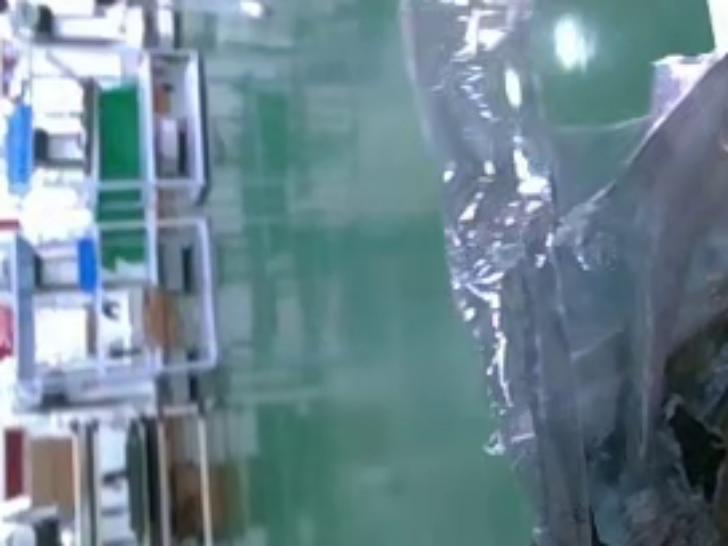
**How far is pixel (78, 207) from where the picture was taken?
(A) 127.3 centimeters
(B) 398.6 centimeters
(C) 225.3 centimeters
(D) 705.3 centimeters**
D

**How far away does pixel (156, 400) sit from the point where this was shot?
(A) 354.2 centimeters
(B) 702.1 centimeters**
B

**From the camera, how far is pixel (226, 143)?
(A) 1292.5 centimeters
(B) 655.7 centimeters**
B

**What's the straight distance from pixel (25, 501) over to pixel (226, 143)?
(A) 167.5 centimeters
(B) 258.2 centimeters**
B

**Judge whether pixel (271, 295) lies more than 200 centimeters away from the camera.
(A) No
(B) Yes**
B

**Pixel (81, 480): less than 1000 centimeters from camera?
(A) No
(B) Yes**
B

